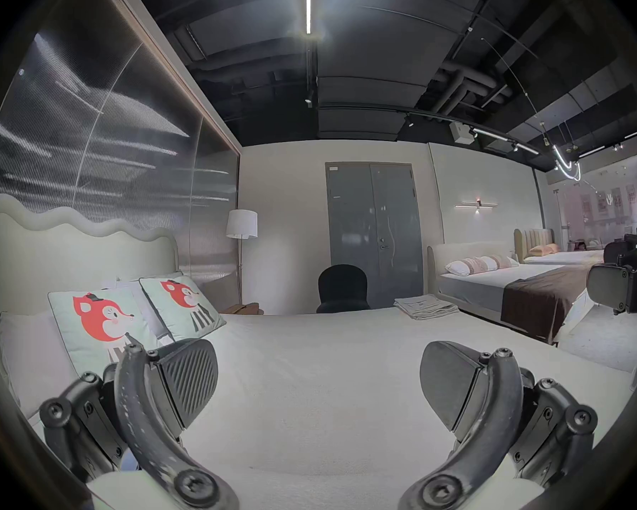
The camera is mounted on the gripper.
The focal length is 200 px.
Operator: How far does the surface at (x=264, y=305) sit from the surface at (x=284, y=88) in feet?
Robot: About 11.5 feet apart.
Operator: Need depth of the surface at (x=340, y=198) from the camera. Measure in feet.
Robot: Roughly 9.5 feet.
Operator: dist the surface at (x=435, y=247) to the surface at (x=388, y=96) in feet?
Robot: ~7.3 feet
Operator: Is the surface at (x=357, y=94) further back in the scene than the surface at (x=435, y=247)? Answer yes or no.
Robot: no
Operator: So which is further, the surface at (x=388, y=96) or the surface at (x=369, y=225)?
Robot: The more distant is the surface at (x=369, y=225).
Operator: Please determine how far apart the surface at (x=369, y=225) and the surface at (x=340, y=198) are. Measure in feet.
Robot: Just about 1.9 feet.
Operator: What's the depth to the surface at (x=284, y=88) in feet?
Robot: Maybe 8.5 feet.
Operator: Need depth of the surface at (x=264, y=305) from the camera. Measure in feet.
Robot: Somewhere near 9.1 feet.
